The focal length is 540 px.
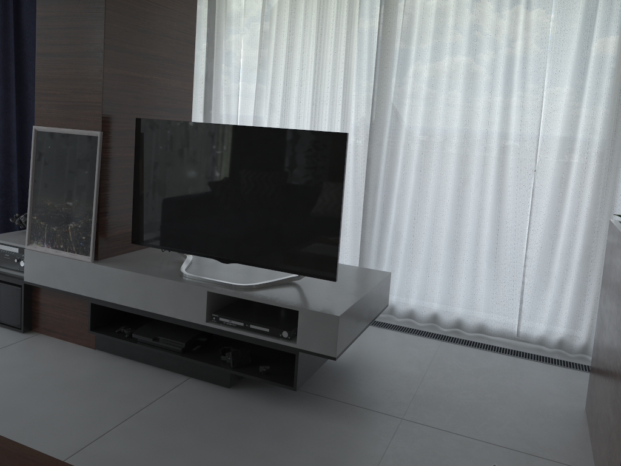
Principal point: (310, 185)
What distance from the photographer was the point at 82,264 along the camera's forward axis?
289 centimetres

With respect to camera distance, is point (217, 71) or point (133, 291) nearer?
point (133, 291)

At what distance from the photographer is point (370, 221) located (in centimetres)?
385

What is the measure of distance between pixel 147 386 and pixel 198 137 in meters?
1.26

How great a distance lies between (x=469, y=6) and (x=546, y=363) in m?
2.29

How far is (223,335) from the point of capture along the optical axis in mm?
2557

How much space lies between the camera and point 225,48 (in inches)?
166

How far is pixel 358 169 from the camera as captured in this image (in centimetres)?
387

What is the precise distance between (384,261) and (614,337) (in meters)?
1.86

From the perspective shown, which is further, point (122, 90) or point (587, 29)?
point (587, 29)

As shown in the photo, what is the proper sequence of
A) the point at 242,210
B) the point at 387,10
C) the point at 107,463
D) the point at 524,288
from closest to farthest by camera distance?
the point at 107,463 → the point at 242,210 → the point at 524,288 → the point at 387,10

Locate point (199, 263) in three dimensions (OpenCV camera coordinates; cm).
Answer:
(-62, 44, 301)

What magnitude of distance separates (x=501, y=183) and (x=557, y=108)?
1.86ft

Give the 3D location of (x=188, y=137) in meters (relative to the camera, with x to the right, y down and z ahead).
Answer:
(-0.64, -0.25, 2.81)

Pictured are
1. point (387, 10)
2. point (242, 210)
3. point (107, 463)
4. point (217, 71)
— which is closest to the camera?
point (107, 463)

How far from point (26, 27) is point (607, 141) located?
422 cm

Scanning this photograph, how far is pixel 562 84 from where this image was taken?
10.8ft

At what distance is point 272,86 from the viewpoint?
4085mm

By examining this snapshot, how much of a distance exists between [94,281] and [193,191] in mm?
721

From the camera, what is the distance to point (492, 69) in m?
3.42

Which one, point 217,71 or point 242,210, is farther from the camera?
point 217,71

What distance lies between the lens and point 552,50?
3.30 m

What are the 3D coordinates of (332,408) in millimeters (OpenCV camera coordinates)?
(101, 1050, 2517)
